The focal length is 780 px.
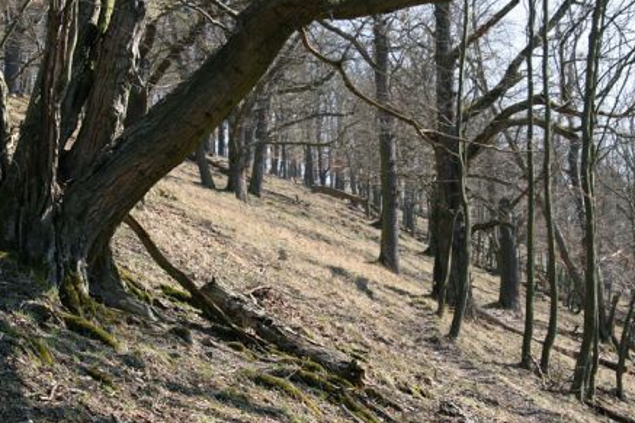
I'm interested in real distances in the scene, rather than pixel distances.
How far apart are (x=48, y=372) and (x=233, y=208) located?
1628cm

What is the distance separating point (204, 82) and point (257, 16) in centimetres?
71

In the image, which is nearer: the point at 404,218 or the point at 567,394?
the point at 567,394

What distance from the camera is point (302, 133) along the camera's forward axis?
52.8 meters

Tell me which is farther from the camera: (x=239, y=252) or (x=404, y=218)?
(x=404, y=218)

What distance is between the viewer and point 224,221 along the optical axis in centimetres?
1709

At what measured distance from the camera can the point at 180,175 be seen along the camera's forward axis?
1070 inches

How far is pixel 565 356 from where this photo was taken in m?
17.2

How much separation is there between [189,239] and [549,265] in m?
6.37

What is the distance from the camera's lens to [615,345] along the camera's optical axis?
1791 cm

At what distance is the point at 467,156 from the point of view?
1674 cm

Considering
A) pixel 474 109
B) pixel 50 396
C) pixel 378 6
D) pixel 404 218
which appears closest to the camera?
pixel 50 396

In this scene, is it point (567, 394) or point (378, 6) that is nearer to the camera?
point (378, 6)

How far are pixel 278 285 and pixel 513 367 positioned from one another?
464cm

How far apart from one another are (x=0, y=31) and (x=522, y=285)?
2758 cm

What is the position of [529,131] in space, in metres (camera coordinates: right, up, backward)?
(3.61, 1.36, -13.34)

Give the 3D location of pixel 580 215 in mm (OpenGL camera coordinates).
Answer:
(6728, -112, -20089)

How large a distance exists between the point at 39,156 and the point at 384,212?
14721 millimetres

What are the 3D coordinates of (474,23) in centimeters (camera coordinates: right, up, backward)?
(308, 368, -1535)

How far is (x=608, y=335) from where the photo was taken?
64.2 feet

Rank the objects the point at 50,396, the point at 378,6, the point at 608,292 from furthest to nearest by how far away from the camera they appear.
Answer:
1. the point at 608,292
2. the point at 378,6
3. the point at 50,396

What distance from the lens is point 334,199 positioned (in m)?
49.0

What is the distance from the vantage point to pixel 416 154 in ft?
73.5
